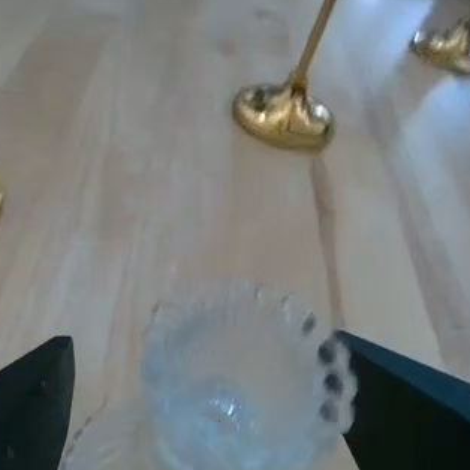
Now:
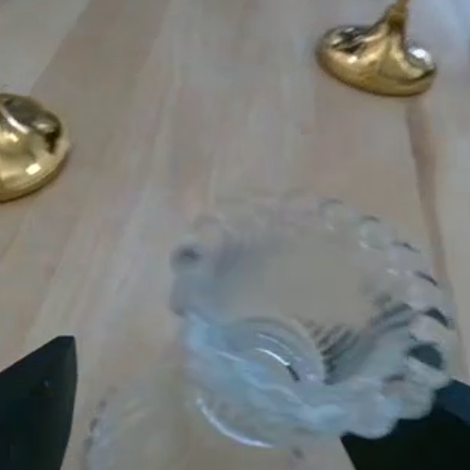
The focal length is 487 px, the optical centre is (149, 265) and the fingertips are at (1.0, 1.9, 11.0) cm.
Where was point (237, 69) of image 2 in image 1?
[160, 124]
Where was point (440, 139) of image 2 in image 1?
[339, 191]
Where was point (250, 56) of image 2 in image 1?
[173, 109]
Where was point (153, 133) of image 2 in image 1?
[82, 186]
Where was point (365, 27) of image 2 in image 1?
[275, 86]
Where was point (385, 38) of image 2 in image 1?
[289, 99]
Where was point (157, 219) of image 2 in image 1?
[87, 267]
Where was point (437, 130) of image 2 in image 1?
[336, 182]
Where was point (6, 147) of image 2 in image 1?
out of view
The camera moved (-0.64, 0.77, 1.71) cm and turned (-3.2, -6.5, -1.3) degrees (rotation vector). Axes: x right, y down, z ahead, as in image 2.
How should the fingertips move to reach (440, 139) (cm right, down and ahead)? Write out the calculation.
Same point in image 1: (339, 191)
Lens distortion: small, but the point shifts too little to triangulate reliably
Depth by eye: about 23.8 cm
Right of the camera: about 14.4 cm
Down from the camera: about -6.2 cm
From the fingertips = (right, down, depth) - fingertips = (14.4, -6.2, 23.8) - (1.0, 1.9, 11.0) = (13.4, -8.1, 12.8) cm
Would closing now pinch that exact spot? no
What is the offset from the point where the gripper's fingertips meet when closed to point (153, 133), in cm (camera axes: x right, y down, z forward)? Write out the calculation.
Same point in image 1: (82, 186)
Lens distortion: small
With the camera's turn undone = (82, 186) rotated by (3.2, 6.5, 1.3) degrees = (139, 158)
Parallax in y = 158 - 133 = 25 px
Pixels from centre = 158 - 265 = -107 px
Depth = (focal length * move down - pixels from centre * move ahead) / parallax = (487 * 0.77 - (-107) * 1.71) / 25 = (374.99 - (-182.97)) / 25 = 557.96 / 25 = 22.3 cm
Right of the camera = (x - centre x) * depth / focal length = (153 - 149) * 22.3 / 487 = 0.2 cm
Down from the camera = (y - centre y) * depth / focal length = (133 - 265) * 22.3 / 487 = -6.0 cm
From the fingertips = (right, down, depth) - fingertips = (0.2, -6.0, 22.3) - (1.0, 1.9, 11.0) = (-0.8, -7.9, 11.3) cm
Would closing now pinch that exact spot? no
